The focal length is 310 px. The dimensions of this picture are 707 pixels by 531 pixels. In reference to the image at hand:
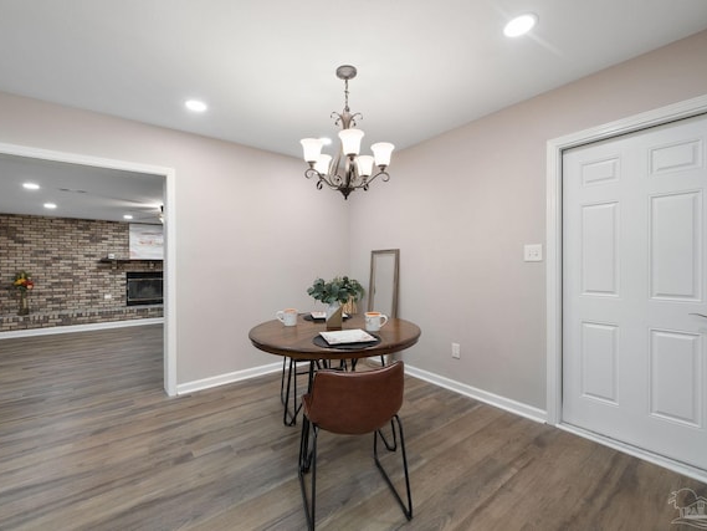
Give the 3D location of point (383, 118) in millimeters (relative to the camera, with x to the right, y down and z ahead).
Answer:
(250, -1276, 2691)

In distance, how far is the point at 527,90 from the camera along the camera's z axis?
2.31 meters

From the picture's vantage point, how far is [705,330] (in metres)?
1.81

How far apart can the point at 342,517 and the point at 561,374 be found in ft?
6.06

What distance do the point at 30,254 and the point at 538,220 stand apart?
27.8 ft

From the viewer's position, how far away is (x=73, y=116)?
2.36 m

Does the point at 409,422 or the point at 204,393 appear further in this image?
the point at 204,393

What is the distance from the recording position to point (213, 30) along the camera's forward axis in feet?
5.40

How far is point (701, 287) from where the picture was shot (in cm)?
181

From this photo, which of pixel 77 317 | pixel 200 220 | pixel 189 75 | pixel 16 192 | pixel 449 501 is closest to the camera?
pixel 449 501

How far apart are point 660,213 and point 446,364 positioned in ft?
6.36

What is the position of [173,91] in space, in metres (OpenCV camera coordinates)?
(-1.33, -1.27, 2.19)

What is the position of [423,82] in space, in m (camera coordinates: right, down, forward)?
(0.48, -1.28, 2.18)

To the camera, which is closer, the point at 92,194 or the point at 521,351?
the point at 521,351

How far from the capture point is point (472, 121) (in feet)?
9.15

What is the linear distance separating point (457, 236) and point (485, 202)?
38 cm

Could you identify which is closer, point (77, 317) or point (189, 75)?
point (189, 75)

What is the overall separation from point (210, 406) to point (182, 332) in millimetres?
741

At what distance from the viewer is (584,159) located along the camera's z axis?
222cm

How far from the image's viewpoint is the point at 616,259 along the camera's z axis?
209cm

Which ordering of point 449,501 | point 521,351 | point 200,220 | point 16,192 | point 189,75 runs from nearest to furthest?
point 449,501 < point 189,75 < point 521,351 < point 200,220 < point 16,192

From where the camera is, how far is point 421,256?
3.24 m

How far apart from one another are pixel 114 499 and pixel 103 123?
2715mm
